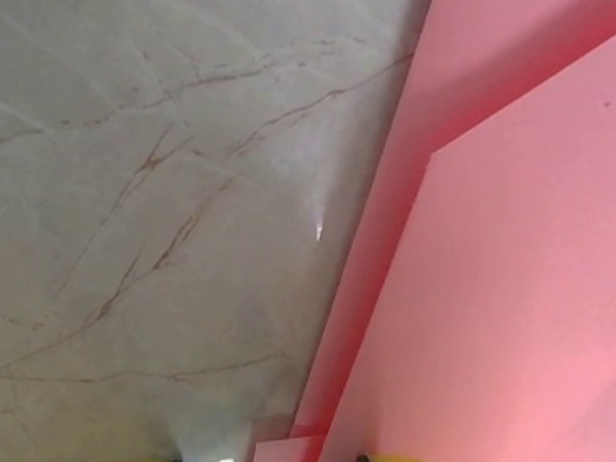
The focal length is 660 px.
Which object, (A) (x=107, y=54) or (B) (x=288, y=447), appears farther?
(B) (x=288, y=447)

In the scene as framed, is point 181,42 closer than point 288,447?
Yes

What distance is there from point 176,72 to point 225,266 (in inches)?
0.95

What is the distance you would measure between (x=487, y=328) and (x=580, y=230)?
0.02 meters

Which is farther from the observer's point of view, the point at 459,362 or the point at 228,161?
the point at 459,362

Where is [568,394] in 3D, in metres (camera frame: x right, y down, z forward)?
(0.047, 0.029, 0.121)

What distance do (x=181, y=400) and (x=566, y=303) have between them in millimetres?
65

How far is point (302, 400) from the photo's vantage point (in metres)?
0.09

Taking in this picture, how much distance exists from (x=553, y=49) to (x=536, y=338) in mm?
48

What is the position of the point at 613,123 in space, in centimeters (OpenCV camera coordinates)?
(4.4, -1.5, 9.7)

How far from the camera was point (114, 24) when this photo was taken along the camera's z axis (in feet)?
0.21

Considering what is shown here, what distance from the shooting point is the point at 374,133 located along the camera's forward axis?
8.1 centimetres

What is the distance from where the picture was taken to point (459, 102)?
83 millimetres

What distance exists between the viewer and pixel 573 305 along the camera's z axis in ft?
0.36

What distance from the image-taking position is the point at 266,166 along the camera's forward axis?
3.00 inches

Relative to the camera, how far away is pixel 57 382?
2.99 inches

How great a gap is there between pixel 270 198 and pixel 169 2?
0.082 feet

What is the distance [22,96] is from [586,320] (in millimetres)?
96

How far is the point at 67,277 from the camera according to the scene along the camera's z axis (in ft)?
0.23

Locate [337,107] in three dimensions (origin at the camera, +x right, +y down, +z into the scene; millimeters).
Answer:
(3, -14, 77)

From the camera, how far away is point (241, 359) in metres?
0.09
